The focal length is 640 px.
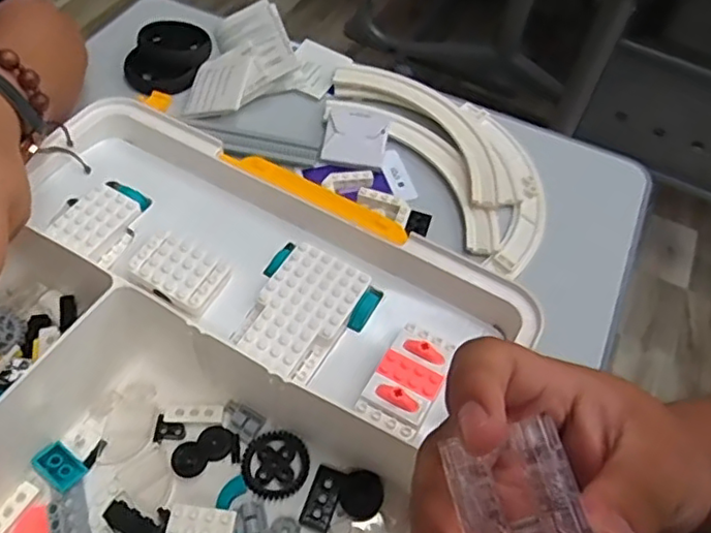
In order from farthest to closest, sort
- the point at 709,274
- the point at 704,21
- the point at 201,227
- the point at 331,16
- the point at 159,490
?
the point at 331,16
the point at 709,274
the point at 704,21
the point at 201,227
the point at 159,490

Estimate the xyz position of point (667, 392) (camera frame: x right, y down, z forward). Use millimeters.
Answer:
(574, 231, 1177)

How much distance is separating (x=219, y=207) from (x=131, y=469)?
0.509ft

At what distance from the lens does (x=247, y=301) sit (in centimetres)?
35.1

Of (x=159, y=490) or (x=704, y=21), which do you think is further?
(x=704, y=21)

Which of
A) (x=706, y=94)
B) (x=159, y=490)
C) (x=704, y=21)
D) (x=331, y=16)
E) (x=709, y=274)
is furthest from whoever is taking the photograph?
(x=331, y=16)

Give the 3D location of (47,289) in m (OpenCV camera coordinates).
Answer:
(-0.187, 0.014, 0.388)

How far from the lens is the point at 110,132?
0.417 metres

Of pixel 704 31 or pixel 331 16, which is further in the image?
pixel 331 16

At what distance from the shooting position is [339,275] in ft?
1.162

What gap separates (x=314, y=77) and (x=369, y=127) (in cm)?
8.9

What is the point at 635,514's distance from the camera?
0.178m

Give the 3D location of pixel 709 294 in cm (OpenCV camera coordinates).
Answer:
(67.5, 5.4, 121.8)

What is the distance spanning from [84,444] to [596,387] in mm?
263

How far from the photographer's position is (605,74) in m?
1.032

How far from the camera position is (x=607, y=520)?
0.172 metres

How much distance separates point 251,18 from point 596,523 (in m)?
0.514

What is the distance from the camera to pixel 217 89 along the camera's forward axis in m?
0.512

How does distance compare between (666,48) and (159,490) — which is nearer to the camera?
(159,490)

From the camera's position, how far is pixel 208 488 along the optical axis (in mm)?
336

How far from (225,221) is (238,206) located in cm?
1.5

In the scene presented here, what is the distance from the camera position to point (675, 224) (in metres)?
1.308

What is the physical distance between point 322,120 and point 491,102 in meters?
1.126
